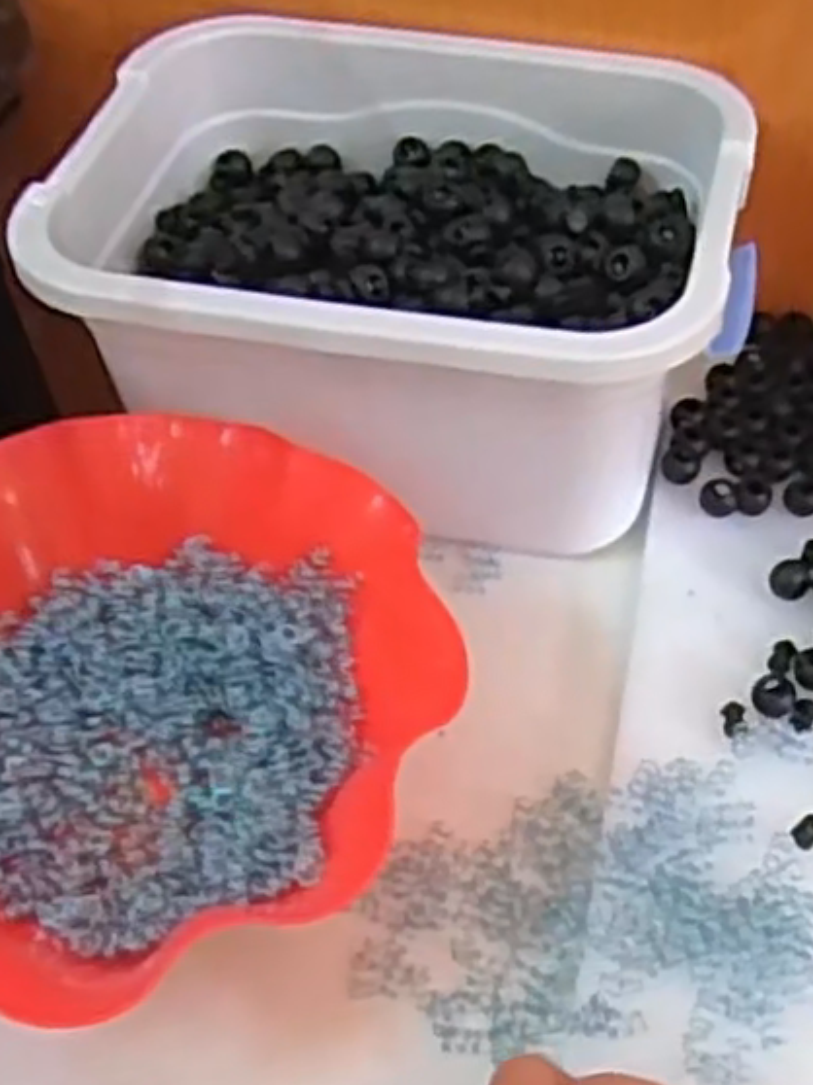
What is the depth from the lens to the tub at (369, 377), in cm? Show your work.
Edges: (10, 261), (733, 261)
Physical size parallel to the image plane: about 29.0 cm
Size in the image = 733 - 10 = 723 px
Focal length: about 1270 px
Depth = focal length * physical size / size in the image = 1270 * 29.0 / 723 = 50.9 cm
